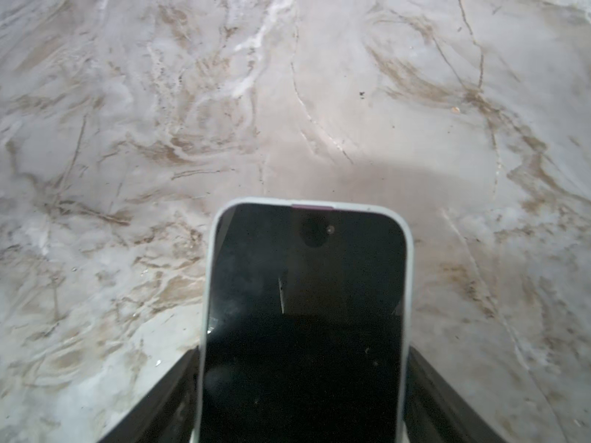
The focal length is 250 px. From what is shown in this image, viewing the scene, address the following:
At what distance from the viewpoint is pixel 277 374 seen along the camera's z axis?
89 mm

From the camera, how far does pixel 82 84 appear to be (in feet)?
0.826

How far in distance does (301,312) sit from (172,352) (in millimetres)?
123

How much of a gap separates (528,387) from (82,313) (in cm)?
28.3

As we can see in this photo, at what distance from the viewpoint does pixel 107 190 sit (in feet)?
0.694

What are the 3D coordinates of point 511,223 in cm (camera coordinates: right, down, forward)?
(12.6, 0.1, 14.2)

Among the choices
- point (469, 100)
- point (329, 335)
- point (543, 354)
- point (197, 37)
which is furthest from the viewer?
point (197, 37)

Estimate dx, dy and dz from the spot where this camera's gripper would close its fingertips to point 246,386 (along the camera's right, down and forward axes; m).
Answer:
(-0.018, 0.005, -0.006)

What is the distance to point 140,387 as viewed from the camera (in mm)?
165

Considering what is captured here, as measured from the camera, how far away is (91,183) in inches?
8.55

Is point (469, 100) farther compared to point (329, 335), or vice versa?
point (469, 100)

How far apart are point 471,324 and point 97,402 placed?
0.780 ft

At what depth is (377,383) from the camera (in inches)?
3.32

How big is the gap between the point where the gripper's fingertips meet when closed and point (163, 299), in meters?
0.124

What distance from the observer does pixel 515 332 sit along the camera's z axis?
0.129 metres

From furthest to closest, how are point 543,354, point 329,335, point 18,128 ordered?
point 18,128, point 543,354, point 329,335

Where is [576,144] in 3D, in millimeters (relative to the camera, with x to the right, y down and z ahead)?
(169, -43, 144)

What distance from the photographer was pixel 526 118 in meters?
0.154

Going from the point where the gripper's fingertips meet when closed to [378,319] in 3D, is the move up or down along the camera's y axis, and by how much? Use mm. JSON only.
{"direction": "up", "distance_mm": 18}

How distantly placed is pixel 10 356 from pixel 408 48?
0.369 metres

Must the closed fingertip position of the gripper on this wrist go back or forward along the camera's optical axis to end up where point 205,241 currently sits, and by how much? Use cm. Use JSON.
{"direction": "forward", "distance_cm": 8.6}

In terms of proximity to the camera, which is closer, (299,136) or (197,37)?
(299,136)

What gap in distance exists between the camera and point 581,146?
14.3 centimetres

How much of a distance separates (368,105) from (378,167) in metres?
0.047

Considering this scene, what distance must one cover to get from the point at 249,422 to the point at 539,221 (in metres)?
0.177

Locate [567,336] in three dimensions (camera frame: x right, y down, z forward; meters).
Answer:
(0.140, 0.055, 0.124)

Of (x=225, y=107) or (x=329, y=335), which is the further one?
(x=225, y=107)
